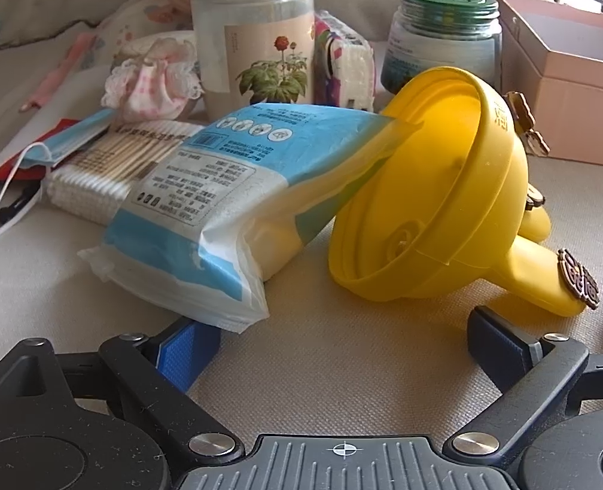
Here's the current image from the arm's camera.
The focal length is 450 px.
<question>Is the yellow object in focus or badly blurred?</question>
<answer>Mostly in focus</answer>
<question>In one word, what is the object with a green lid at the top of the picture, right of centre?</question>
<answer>Jar</answer>
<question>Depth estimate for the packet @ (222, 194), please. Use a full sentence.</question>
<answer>As far as I can tell, the packet @ (222, 194) is 141 mm from the camera.</answer>
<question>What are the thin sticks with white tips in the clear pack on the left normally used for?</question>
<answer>They are normally used for cleaning or for applying things like make-up or ointment.</answer>
